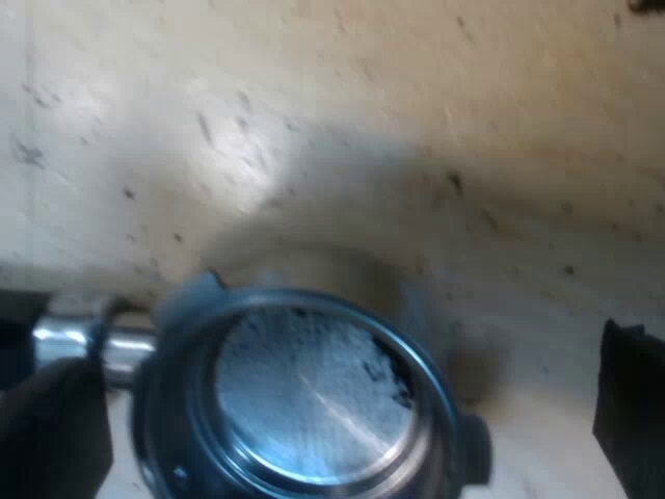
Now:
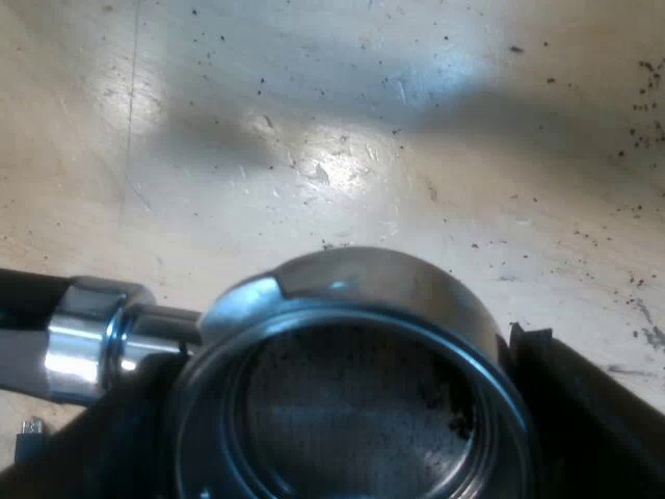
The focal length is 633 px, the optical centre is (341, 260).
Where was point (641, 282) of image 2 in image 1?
out of view
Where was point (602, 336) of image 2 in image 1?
out of view
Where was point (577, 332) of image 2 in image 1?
out of view
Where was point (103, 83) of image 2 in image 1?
out of view
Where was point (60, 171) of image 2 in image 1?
out of view
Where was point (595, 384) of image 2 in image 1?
on the gripper
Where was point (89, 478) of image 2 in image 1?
on the gripper
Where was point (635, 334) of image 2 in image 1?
out of view
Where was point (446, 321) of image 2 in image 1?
on the gripper
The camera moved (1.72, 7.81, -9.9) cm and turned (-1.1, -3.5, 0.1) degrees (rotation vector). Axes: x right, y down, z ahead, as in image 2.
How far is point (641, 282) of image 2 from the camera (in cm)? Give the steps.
Match in image 1: out of view, so can't triangulate
Depth ≈ 23.7 cm
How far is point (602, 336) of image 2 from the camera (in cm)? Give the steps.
Match in image 1: out of view, so can't triangulate
Depth ≈ 24.8 cm
